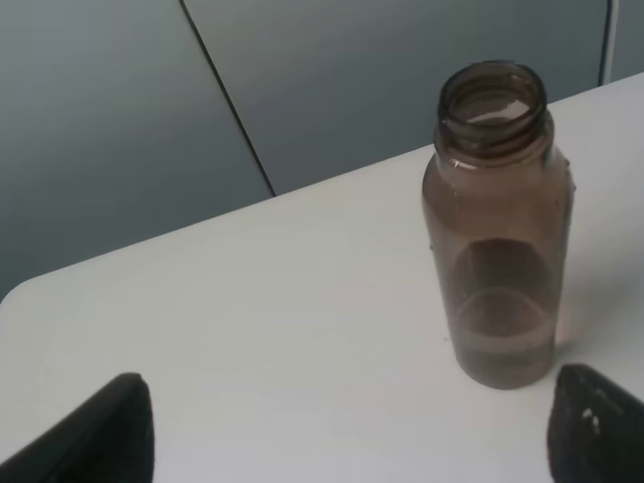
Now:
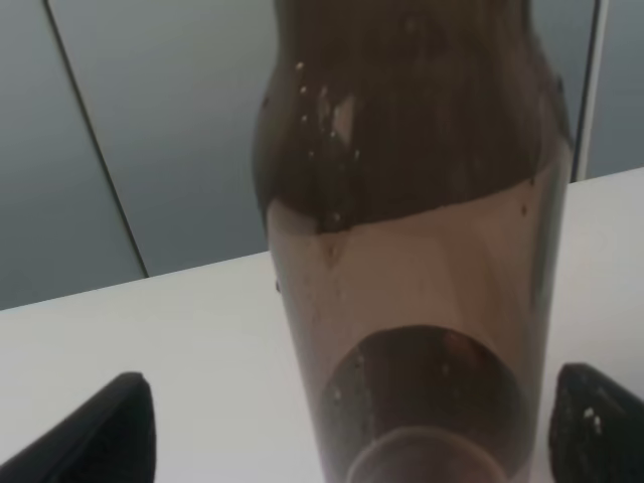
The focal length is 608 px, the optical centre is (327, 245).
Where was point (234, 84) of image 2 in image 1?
[325, 19]
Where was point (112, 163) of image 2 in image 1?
[235, 94]
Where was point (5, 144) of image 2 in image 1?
[158, 90]
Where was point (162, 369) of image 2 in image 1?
[322, 261]
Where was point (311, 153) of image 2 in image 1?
[458, 217]
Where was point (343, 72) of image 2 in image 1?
[474, 191]
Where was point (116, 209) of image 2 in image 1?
[240, 127]
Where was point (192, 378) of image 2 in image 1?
[343, 266]
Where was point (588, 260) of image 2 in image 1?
[607, 161]
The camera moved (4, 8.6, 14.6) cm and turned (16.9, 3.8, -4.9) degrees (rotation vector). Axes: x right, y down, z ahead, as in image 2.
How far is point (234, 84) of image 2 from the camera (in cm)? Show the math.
Same point in image 1: (325, 19)
Lens distortion: small
Without the rotation = (325, 19) rotated by (-16.9, -3.8, 4.9) degrees = (296, 207)
Parallax in y = 207 - 84 = 123 px
Pixels from centre = 207 - 245 = -38 px
Depth = (focal length * move down - pixels from centre * move ahead) / parallax = (608 * 8.6 - (-38) * 14.6) / 123 = (5228.8 - (-554.8)) / 123 = 5783.6 / 123 = 47.0 cm
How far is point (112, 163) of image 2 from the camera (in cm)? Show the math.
Same point in image 1: (235, 94)
Lens distortion: small
Without the rotation = (235, 94) rotated by (-16.9, -3.8, 4.9) degrees = (202, 267)
Parallax in y = 267 - 163 = 104 px
Pixels from centre = 267 - 245 = 22 px
Depth = (focal length * move down - pixels from centre * move ahead) / parallax = (608 * 8.6 - 22 * 14.6) / 104 = (5228.8 - 321.2) / 104 = 4907.6 / 104 = 47.2 cm
